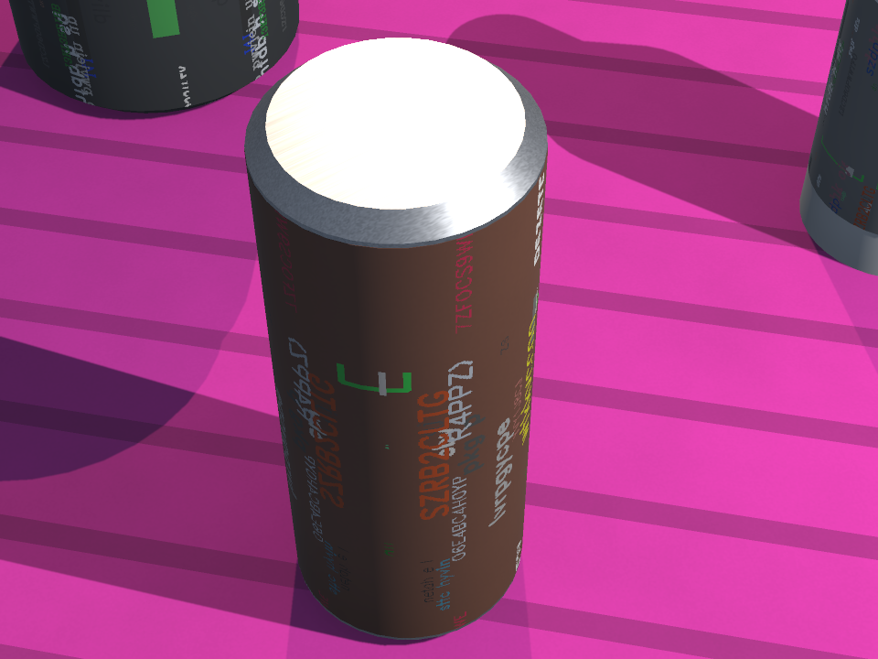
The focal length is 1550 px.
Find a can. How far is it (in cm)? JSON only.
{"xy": [401, 323], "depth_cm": 26.8}
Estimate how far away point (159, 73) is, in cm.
45.5
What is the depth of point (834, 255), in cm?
43.1
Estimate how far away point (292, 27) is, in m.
0.484
